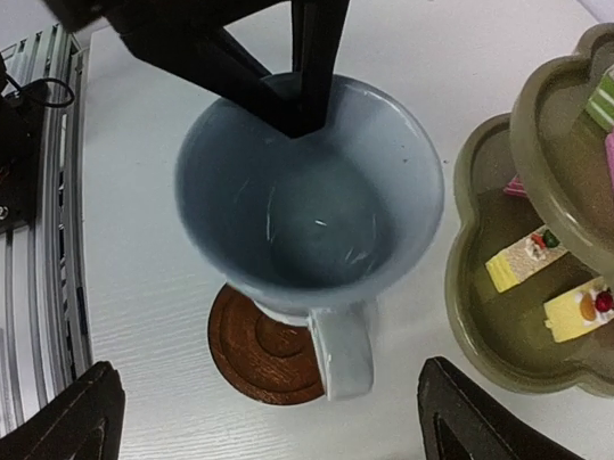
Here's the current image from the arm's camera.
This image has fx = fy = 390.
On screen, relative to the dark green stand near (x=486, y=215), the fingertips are lower.
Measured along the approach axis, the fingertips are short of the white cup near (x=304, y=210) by 9cm.
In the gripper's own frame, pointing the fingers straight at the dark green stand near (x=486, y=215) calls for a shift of 18cm right and 6cm down.
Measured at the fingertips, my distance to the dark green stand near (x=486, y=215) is 26cm.
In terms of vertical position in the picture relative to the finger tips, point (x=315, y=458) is further down.
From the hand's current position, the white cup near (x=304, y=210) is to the right.
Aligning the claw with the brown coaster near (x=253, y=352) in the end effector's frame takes 1cm left and 13cm down.
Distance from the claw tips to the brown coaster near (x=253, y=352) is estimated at 18cm.
